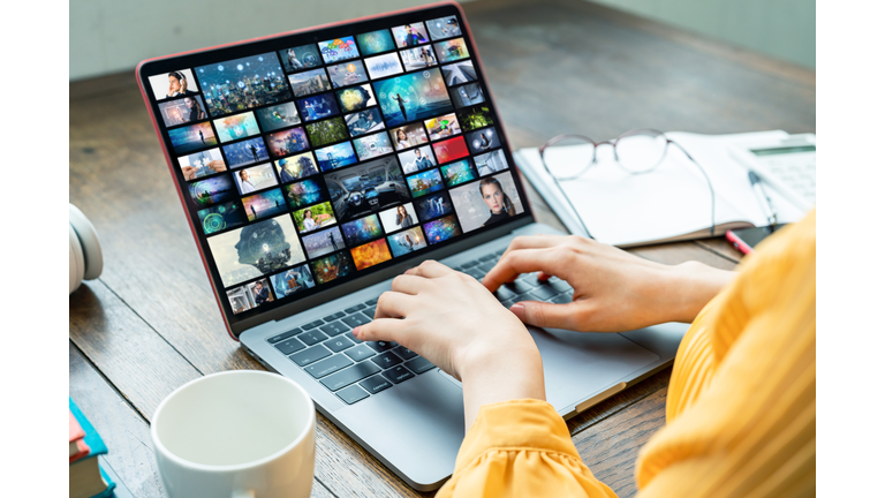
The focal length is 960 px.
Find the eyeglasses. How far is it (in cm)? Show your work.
Pixel: (626, 158)
Edge pixels: (541, 156), (702, 167)
Apparent size = √((702 - 541)² + (167 - 156)²) = 161 px
True size ≈ 15.8 cm
Distance = focal length × true size / apparent size = 960 × 15.8 / 161 = 94.2 cm
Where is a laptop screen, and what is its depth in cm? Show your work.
Pixel: (332, 152)
Edge pixels: (176, 176), (498, 125)
Apparent size = √((498 - 176)² + (176 - 125)²) = 326 px
True size ≈ 24.2 cm
Distance = focal length × true size / apparent size = 960 × 24.2 / 326 = 71.3 cm
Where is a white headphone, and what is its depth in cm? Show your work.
Pixel: (82, 249)
Edge pixels: (76, 206), (78, 286)
Apparent size = √((78 - 76)² + (286 - 206)²) = 80 px
True size ≈ 5.8 cm
Distance = focal length × true size / apparent size = 960 × 5.8 / 80 = 69.6 cm
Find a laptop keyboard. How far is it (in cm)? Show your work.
Pixel: (385, 356)
Edge pixels: (302, 368), (562, 280)
Apparent size = √((562 - 302)² + (368 - 280)²) = 274 px
True size ≈ 18.5 cm
Distance = focal length × true size / apparent size = 960 × 18.5 / 274 = 64.8 cm
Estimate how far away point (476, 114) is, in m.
0.783
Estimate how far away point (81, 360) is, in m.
0.649
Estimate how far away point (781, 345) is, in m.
0.427
